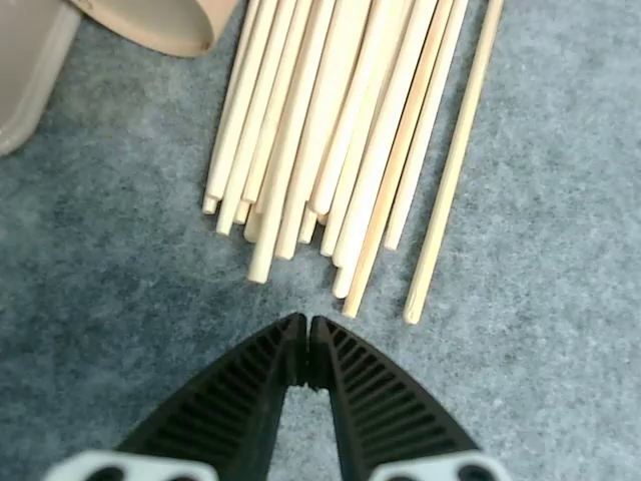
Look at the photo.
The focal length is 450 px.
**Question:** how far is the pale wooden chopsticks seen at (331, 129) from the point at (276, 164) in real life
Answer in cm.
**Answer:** roughly 2.3 centimeters

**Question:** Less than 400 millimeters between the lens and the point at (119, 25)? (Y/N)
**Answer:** Y

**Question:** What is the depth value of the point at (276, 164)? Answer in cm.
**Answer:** roughly 14.3 centimeters

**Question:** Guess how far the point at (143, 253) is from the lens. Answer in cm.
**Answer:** roughly 14.1 centimeters

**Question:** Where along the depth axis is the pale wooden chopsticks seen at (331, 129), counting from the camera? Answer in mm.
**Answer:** roughly 151 millimeters

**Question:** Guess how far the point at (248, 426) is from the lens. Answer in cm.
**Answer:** roughly 8.5 centimeters

